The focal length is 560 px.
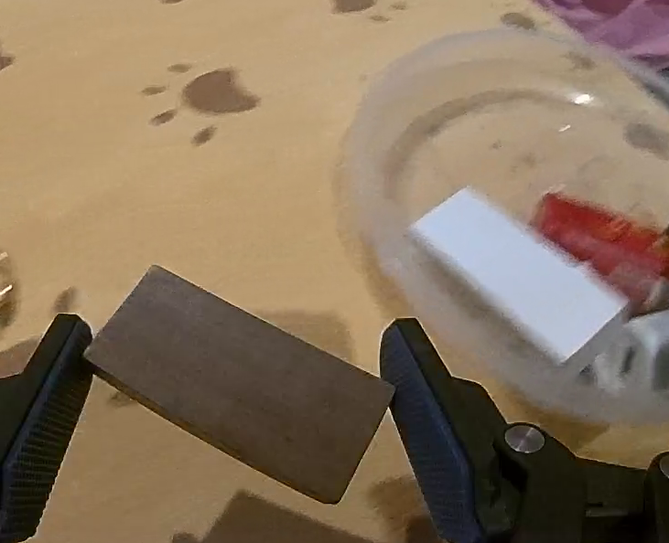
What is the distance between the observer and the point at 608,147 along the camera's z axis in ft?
0.940

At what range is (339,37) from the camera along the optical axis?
1.078 ft

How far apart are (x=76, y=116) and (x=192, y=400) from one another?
221 millimetres

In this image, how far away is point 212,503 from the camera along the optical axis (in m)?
0.167

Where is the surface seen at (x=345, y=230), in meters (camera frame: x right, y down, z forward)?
(0.005, -0.017, 0.238)

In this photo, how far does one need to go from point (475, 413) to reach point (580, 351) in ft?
0.297

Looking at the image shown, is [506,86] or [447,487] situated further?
[506,86]

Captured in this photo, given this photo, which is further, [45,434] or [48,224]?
[48,224]

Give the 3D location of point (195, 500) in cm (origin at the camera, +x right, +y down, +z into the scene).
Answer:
(-4.1, 7.4, 16.7)

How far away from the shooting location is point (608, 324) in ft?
0.551

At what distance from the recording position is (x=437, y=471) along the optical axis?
0.088m

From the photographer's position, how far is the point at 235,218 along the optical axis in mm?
237

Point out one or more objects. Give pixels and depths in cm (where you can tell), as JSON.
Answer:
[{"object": "dark brown wooden board", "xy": [237, 392], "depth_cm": 10.9}, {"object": "clear plastic bowl", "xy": [378, 144]}, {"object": "table", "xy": [48, 144], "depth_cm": 25.3}]

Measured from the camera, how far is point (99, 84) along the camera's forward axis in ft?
0.936

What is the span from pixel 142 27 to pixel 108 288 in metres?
0.201

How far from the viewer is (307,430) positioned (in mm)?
107

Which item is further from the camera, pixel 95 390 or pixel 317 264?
pixel 317 264

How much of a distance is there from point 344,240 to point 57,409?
15.8cm
